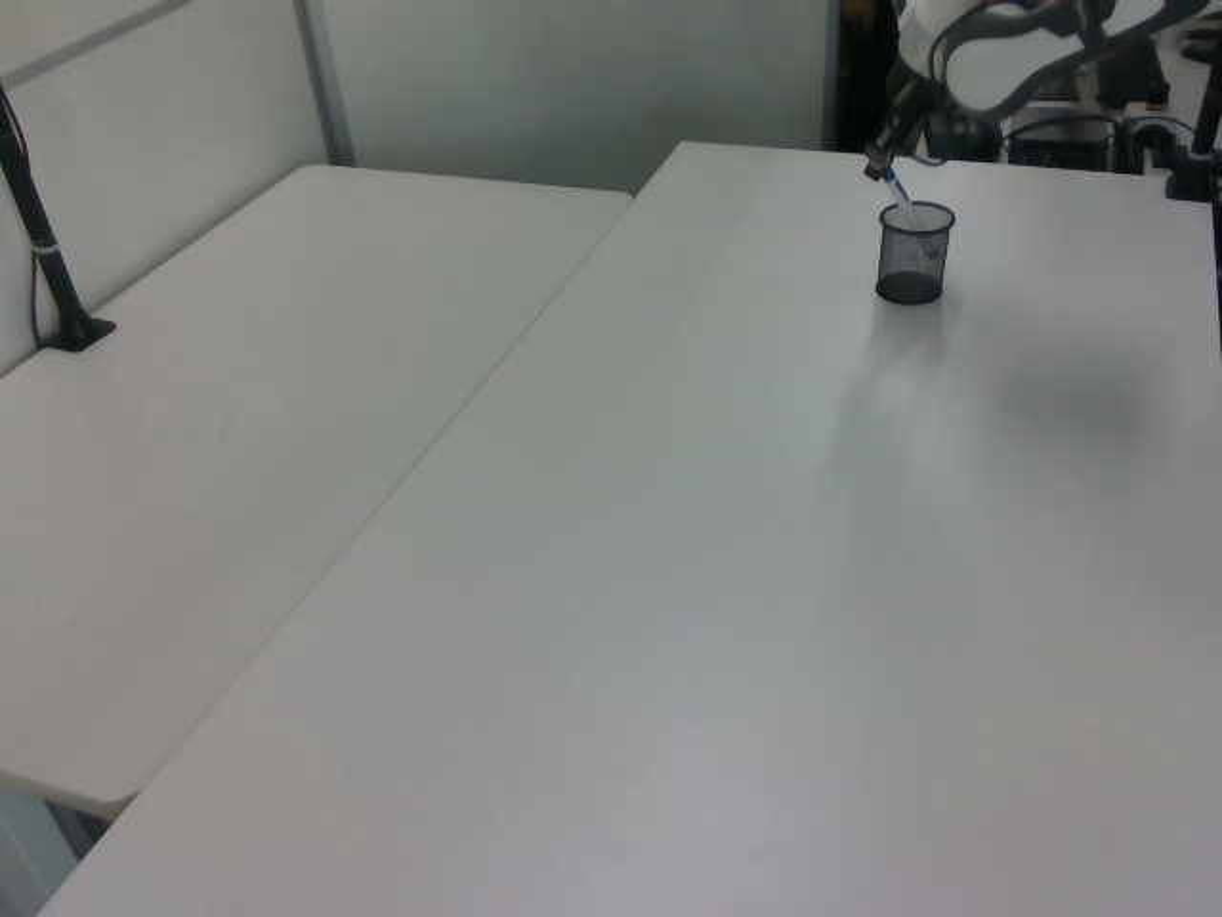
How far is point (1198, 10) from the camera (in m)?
0.949
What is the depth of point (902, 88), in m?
1.258
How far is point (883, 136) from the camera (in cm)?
129.3
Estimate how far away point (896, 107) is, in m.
1.278
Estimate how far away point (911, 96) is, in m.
1.257
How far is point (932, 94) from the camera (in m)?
1.248
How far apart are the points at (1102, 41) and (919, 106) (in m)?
0.281
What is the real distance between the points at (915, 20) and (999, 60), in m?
0.172
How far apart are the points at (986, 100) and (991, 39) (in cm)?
5.5
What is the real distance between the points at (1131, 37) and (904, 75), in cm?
29.7
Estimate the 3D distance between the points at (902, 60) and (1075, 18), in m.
0.268
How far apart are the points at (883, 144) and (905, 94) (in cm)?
5.8
